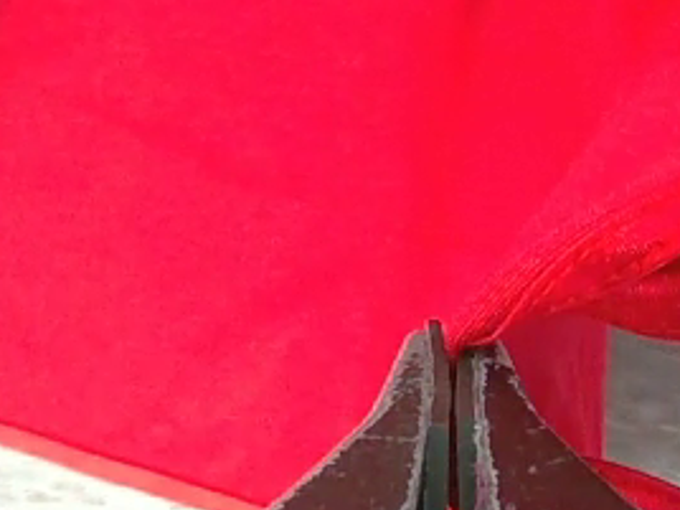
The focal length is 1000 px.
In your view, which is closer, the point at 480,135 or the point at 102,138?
the point at 480,135

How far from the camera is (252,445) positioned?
32.3cm

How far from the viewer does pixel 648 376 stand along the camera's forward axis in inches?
11.28

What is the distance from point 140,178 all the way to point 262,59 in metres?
0.05

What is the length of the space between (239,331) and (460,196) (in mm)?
82

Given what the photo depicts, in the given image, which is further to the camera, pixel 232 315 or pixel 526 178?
pixel 232 315

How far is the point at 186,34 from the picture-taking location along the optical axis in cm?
30.5

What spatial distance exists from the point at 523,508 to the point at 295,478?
0.24 metres

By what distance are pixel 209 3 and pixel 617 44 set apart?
122 millimetres

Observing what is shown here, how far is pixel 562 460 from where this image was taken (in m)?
0.09

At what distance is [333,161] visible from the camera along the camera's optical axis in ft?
0.99

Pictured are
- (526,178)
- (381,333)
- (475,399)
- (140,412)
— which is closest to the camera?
(475,399)

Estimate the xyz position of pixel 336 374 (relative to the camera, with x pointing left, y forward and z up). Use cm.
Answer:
(0.0, 31.2, -3.7)

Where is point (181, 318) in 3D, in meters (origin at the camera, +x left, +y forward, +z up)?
(0.049, 0.322, -0.020)

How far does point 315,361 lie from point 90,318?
0.245 feet

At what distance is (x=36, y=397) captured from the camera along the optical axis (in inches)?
13.35

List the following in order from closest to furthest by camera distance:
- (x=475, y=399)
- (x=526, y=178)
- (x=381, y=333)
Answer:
(x=475, y=399) → (x=526, y=178) → (x=381, y=333)

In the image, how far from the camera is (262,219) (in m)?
0.31

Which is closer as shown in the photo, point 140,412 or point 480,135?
point 480,135

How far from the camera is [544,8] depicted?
0.28 m

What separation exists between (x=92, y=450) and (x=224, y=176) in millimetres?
102

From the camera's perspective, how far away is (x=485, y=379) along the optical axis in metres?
0.12

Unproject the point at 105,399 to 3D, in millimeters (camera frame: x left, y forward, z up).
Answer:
(74, 333, -46)
